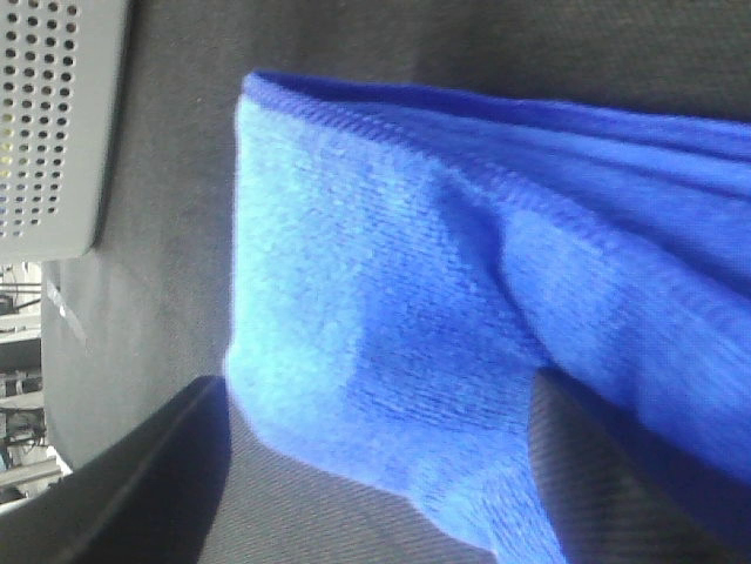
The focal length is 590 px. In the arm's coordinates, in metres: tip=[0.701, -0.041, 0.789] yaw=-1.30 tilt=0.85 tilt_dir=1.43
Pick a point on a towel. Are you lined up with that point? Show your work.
Towel: pixel (388, 294)
Going straight down, the gripper lands at: (426, 398)
Error right in the image ≈ -0.007 m
Error up in the image ≈ 0.023 m
Image right, in the arm's axes = (cos(yaw), sin(yaw)) = (cos(-1.30), sin(-1.30)) = (0.267, -0.964)
Image up, in the arm's axes = (-sin(yaw), cos(yaw)) = (0.964, 0.267)
Move = error right · image right + error up · image up = -0.007 · (0.267, -0.964) + 0.023 · (0.964, 0.267) = (0.020, 0.013) m
Target = tip + move = (0.701, -0.041) + (0.020, 0.013) = (0.721, -0.028) m
Distance to move = √(0.020² + 0.013²) = 0.024 m
Lined up (within 0.02 m)? 0.024 ≥ 0.02, so no
